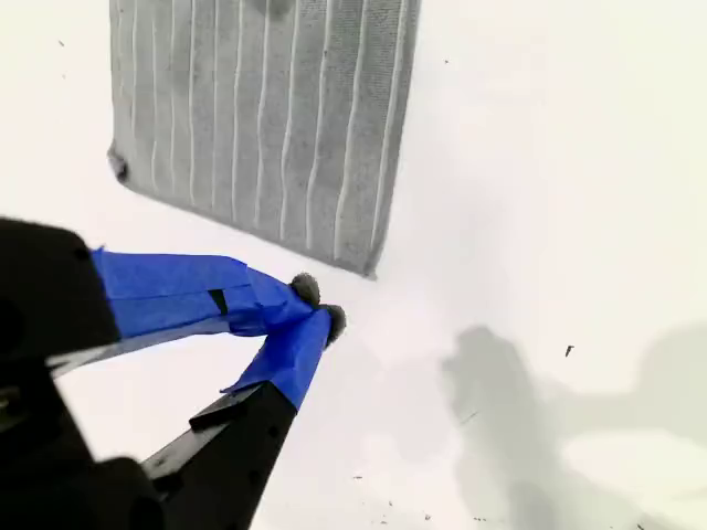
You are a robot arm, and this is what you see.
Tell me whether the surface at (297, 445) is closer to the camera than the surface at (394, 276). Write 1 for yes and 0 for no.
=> 0
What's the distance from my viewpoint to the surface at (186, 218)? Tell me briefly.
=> 34.5 centimeters.
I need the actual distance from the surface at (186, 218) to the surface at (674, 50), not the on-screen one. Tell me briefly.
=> Around 29.0 centimeters, point to point.
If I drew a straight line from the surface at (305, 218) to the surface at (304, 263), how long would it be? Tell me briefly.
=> Estimated: 2.8 centimeters.
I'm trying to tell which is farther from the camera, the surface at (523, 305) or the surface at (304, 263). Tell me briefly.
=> That's the surface at (304, 263).
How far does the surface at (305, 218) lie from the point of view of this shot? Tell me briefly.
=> 29.1 centimeters from the camera.
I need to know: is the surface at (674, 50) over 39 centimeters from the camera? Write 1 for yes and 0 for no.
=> 0
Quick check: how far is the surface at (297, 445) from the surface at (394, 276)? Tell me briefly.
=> About 13.4 centimeters, straight-line.
